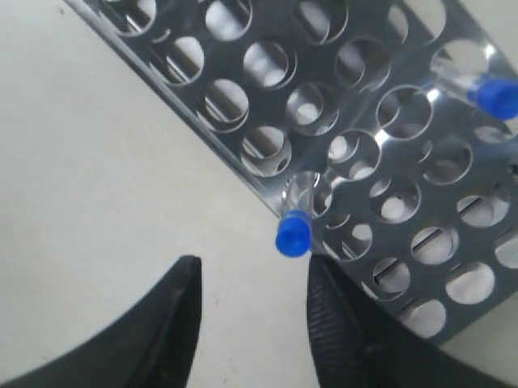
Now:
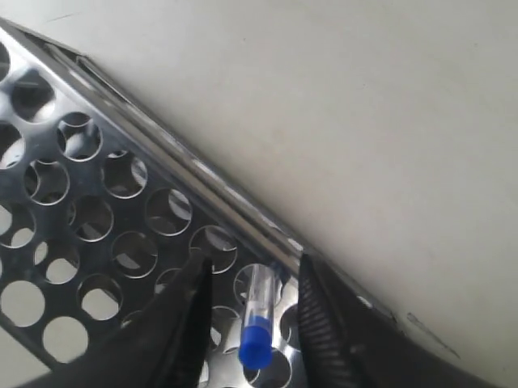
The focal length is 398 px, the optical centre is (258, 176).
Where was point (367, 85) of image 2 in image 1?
out of view
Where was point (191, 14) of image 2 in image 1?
out of view
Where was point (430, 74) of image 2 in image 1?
out of view
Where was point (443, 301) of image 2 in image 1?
out of view
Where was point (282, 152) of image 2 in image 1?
out of view
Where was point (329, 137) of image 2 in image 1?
out of view
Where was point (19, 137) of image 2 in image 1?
out of view
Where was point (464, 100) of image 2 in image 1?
out of view
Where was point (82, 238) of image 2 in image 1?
out of view
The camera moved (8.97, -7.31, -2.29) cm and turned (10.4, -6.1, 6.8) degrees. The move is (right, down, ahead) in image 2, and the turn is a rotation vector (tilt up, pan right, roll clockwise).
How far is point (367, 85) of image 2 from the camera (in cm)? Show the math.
Same point in image 1: out of view, so can't triangulate
Depth: about 25.1 cm
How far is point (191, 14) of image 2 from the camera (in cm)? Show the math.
Same point in image 1: out of view, so can't triangulate
Depth: about 25.7 cm
